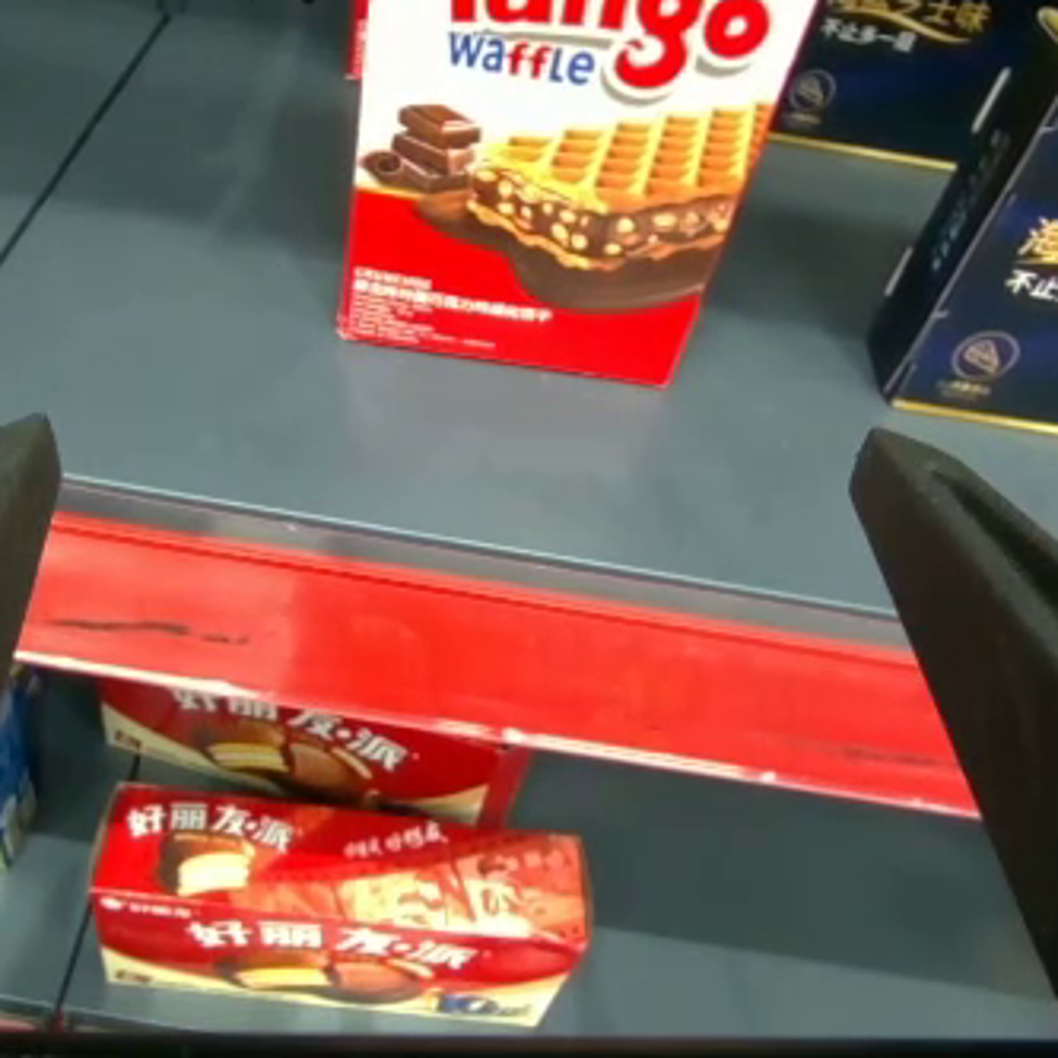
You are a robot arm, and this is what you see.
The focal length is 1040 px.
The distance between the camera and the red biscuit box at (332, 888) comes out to 51 cm.
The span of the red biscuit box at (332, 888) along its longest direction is 24 cm.
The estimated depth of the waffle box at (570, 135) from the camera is 26 cm.
